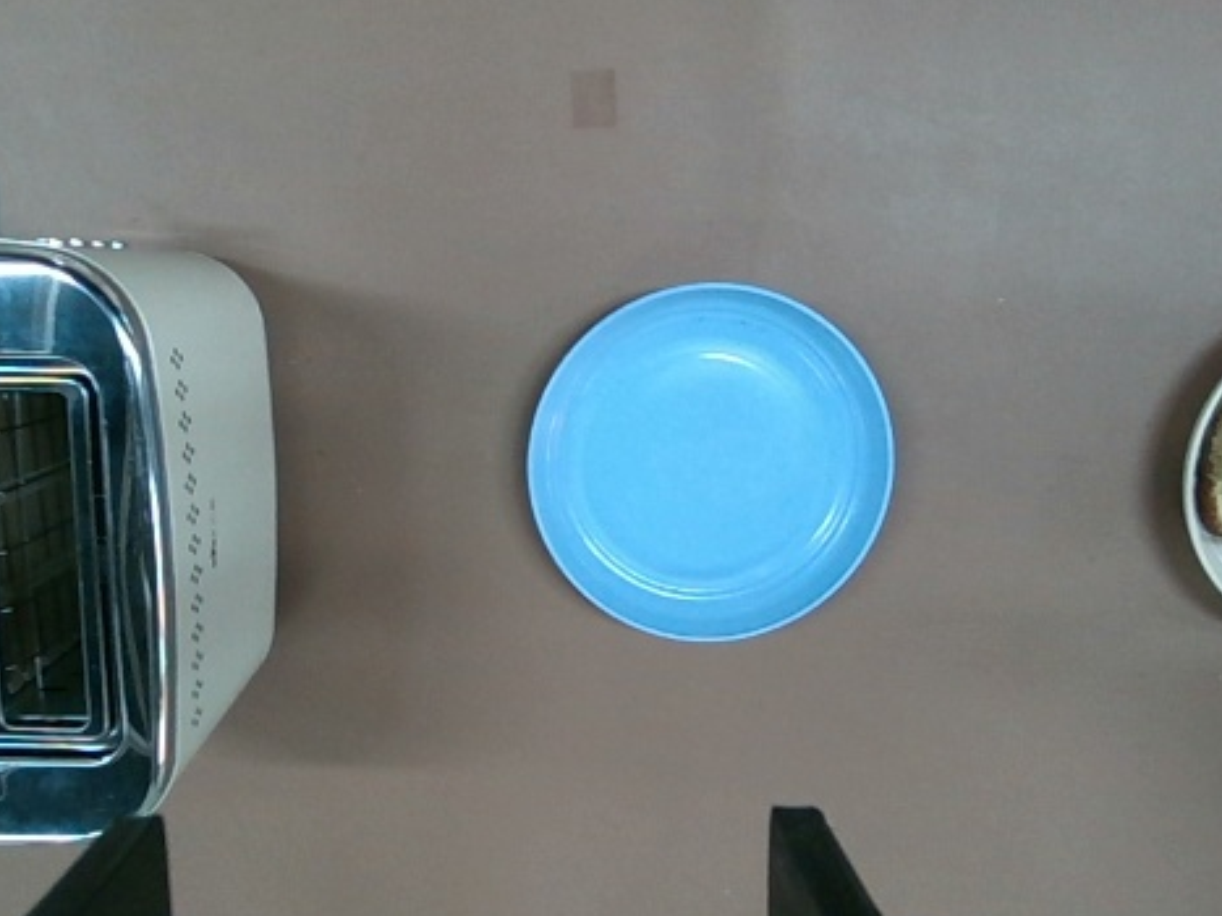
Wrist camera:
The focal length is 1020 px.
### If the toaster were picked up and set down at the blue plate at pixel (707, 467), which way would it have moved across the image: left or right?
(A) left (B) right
(B) right

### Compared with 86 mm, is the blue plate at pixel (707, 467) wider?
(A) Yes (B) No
(A) Yes

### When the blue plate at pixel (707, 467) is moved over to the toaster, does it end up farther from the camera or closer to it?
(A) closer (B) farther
(A) closer

